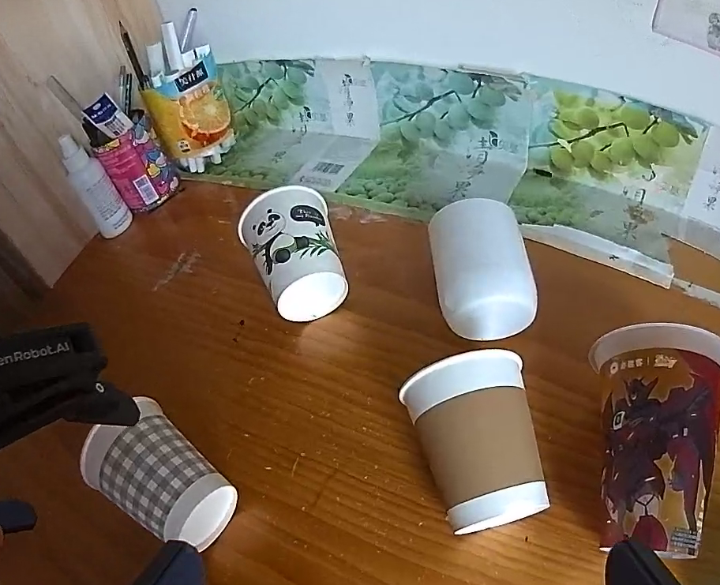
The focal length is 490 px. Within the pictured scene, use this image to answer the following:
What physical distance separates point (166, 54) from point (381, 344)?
1.289 feet

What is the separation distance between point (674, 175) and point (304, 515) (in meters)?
0.405

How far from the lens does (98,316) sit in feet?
1.403

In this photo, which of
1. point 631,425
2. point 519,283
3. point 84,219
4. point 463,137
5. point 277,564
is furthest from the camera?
point 84,219

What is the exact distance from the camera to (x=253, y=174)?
0.517m

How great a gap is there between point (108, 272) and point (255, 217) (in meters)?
0.214

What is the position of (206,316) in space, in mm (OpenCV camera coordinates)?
(-128, 16, 393)

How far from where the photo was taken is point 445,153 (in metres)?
0.479

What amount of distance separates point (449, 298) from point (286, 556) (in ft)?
0.624

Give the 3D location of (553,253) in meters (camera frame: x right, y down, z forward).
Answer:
(0.155, -0.037, 0.374)

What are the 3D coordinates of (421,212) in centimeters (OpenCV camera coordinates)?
(5.3, -7.1, 42.6)

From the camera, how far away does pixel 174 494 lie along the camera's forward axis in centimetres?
23.9

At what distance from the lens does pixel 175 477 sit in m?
0.245

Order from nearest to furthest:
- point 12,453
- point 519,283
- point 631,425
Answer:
point 631,425 < point 519,283 < point 12,453

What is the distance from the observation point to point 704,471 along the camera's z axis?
0.185 metres

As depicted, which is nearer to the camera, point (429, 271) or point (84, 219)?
point (429, 271)

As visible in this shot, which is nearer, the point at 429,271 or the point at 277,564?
the point at 277,564

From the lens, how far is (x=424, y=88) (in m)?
0.440

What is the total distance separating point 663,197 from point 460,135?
20.2cm

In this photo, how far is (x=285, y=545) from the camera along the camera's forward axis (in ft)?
0.852

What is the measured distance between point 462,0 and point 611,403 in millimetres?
337

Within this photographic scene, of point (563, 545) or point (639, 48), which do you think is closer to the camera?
point (563, 545)

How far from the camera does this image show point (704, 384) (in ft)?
0.659
